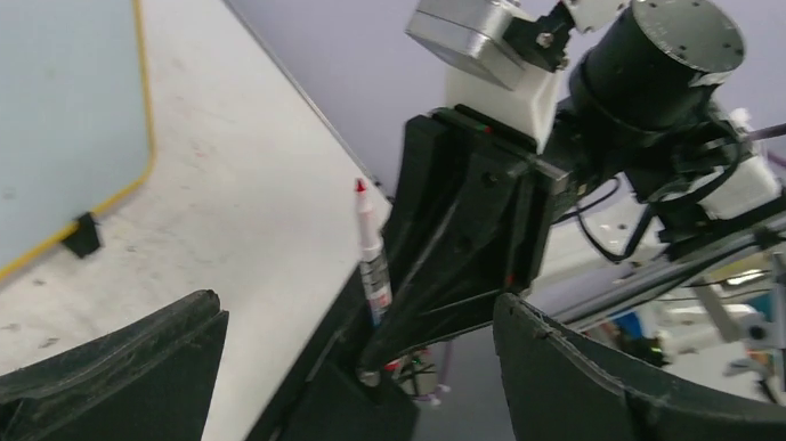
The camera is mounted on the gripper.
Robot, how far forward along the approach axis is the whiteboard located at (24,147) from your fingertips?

About 15.0 cm

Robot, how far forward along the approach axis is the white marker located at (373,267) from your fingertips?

About 5.1 cm

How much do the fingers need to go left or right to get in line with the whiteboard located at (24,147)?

Left 20.9 cm

